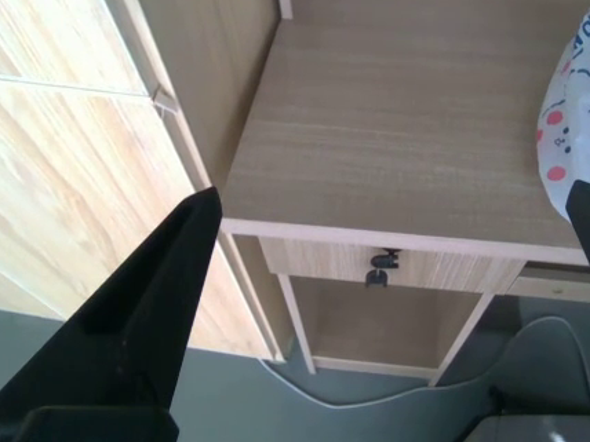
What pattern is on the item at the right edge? It is white with pinkish-red dots and small blue markings.
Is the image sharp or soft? Slightly soft and grainy
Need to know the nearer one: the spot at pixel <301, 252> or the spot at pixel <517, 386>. spot at pixel <301, 252>
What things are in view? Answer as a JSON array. ["wooden desk or shelf unit", "drawer", "black latch", "wooden panel", "white cable", "white patterned item", "black gripper fingers", "grey floor"]
